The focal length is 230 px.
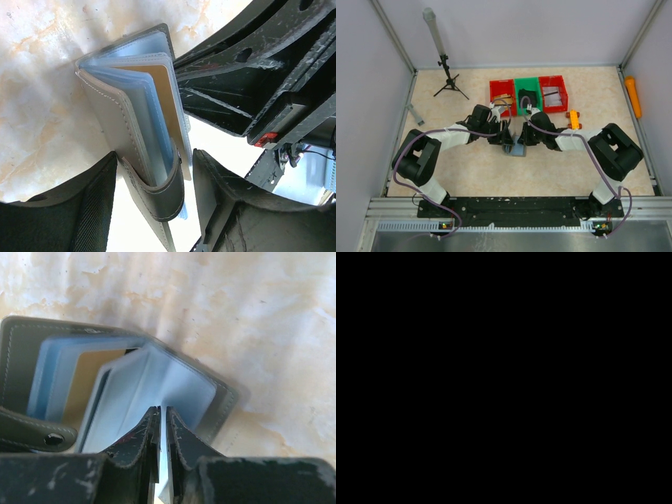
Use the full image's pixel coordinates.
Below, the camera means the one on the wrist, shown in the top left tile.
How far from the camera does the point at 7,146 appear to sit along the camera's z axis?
0.126 m

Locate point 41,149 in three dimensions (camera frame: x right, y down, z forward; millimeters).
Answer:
(-81, 15, 140)

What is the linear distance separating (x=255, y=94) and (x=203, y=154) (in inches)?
1.99

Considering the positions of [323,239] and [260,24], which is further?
[260,24]

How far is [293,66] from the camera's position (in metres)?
0.111

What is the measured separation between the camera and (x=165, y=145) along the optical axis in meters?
0.108

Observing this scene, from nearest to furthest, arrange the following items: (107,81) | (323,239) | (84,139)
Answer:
(323,239) < (107,81) < (84,139)

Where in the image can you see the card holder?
(105, 110)

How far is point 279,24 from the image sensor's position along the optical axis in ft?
0.340

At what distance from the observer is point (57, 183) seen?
0.153m

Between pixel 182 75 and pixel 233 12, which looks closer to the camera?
pixel 182 75

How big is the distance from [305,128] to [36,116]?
16.0 cm

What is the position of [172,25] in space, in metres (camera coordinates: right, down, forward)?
(0.003, -0.085, 0.189)

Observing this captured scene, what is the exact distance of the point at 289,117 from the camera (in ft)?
0.426

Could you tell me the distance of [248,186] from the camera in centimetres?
9.6

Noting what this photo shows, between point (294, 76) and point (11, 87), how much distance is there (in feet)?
0.491

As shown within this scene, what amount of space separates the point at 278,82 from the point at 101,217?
0.110 m

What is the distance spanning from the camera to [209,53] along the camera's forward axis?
139 millimetres
